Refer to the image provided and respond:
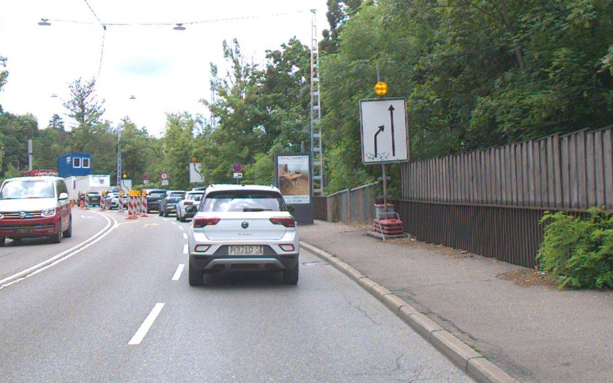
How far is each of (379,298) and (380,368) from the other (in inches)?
171

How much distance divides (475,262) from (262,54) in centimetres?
5362

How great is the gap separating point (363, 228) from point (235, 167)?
29.7m

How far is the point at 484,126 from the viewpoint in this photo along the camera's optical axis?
21097 mm

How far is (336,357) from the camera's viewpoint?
780cm

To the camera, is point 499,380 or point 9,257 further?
point 9,257

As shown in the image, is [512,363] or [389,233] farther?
[389,233]

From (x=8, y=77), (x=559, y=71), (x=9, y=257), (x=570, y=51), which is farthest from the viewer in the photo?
(x=8, y=77)

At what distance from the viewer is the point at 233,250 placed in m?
12.7

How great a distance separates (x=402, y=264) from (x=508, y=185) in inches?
89.0

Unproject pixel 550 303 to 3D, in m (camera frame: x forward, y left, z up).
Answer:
(9.64, -2.71, -1.18)

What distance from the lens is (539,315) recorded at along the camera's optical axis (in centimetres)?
887

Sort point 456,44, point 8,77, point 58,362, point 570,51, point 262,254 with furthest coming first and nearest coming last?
1. point 8,77
2. point 456,44
3. point 570,51
4. point 262,254
5. point 58,362

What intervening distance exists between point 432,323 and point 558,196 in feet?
15.3

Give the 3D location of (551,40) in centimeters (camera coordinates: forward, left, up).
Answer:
(1648, -468, 276)

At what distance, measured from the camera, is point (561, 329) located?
8045 millimetres

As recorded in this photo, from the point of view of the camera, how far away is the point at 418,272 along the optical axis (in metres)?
13.8

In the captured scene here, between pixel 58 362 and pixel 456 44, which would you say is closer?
pixel 58 362

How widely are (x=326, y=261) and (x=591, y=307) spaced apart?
924 centimetres

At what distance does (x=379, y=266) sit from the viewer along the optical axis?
15112 mm

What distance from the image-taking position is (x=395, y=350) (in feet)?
27.0

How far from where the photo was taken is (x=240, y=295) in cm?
1221

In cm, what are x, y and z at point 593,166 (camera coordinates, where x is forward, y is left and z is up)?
(1158, -384, 33)
